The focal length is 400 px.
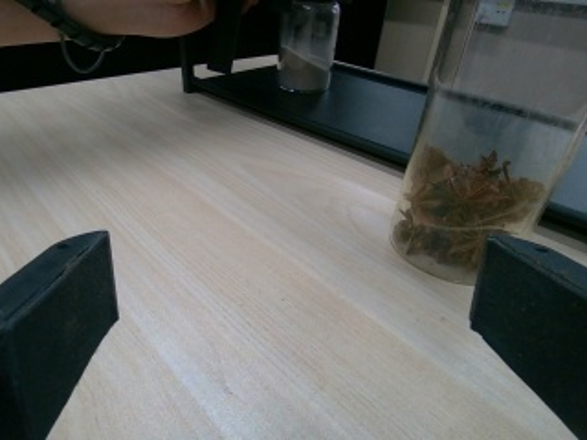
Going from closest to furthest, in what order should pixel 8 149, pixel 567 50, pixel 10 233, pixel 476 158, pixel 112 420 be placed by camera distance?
pixel 112 420 < pixel 567 50 < pixel 476 158 < pixel 10 233 < pixel 8 149

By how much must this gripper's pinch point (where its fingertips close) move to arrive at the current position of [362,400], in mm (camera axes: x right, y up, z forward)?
(27, -58, 33)

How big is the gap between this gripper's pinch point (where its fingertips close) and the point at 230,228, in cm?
11.9

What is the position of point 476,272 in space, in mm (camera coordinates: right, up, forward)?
(88, -25, 202)

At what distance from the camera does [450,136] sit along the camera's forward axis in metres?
0.180

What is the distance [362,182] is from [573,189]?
139 mm

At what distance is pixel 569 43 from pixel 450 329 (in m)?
0.117

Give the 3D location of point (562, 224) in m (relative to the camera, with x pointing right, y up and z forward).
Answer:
(0.161, -0.003, 0.256)

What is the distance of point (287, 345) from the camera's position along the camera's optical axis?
162 mm

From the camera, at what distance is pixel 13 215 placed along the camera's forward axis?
21.6 centimetres

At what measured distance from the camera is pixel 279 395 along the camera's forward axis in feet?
0.471

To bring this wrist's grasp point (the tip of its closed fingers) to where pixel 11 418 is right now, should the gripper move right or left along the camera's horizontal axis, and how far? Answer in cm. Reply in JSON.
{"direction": "left", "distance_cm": 4.0}

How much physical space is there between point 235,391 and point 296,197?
14.5 cm

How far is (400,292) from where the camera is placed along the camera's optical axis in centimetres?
19.6

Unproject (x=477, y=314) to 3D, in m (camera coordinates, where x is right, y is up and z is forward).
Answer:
(0.045, -0.023, 0.101)

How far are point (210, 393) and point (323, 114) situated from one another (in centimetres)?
29.5

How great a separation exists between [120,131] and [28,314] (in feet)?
1.013

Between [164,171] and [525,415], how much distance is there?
0.783 ft

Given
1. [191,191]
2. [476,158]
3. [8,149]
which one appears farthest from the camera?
[8,149]

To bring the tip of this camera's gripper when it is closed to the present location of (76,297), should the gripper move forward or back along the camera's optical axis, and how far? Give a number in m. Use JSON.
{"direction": "back", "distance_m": 0.040}

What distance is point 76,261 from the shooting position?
74 millimetres

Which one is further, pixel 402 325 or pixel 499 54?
pixel 402 325

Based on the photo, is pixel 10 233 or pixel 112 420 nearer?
pixel 112 420

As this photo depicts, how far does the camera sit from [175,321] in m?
0.166

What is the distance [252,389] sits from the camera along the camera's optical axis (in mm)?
144

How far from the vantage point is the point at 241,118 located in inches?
14.94

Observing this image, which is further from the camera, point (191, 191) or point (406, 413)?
point (191, 191)
